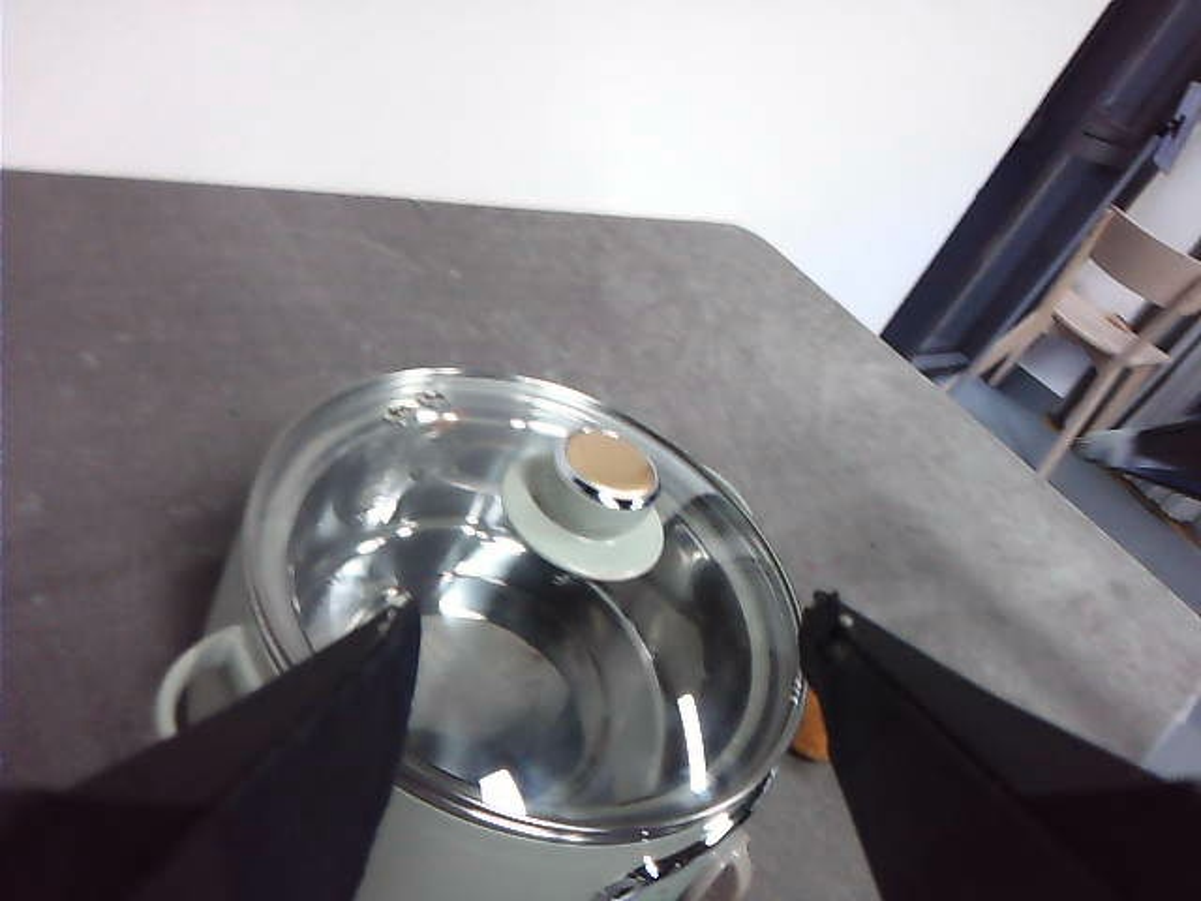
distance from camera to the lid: 18.0 in
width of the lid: 9.2 in
